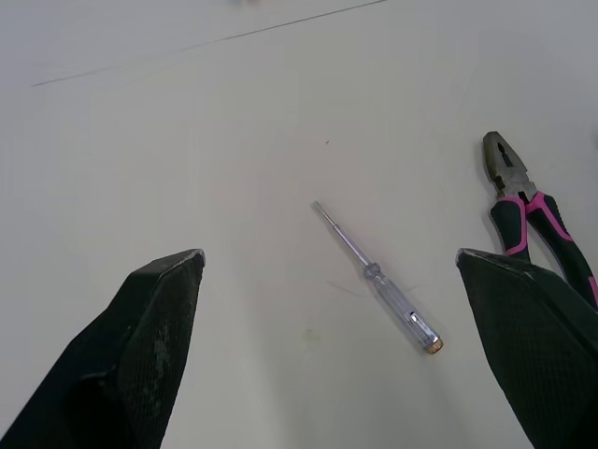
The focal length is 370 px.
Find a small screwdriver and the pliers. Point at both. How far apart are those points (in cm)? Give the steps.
Small screwdriver: pixel (389, 292), depth ≈ 25.9 cm
Pliers: pixel (519, 203), depth ≈ 26.4 cm
Offset in the image plane ≈ 11.5 cm
Depth offset = 26.4 − 25.9 = 0.5 cm
Straight-line distance = √(offset in the image plane² + depth offset²) = √(11.5² + 0.5²) = 11.5 cm
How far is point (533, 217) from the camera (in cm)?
26.8
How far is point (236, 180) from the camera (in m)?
0.299
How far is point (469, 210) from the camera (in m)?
0.289
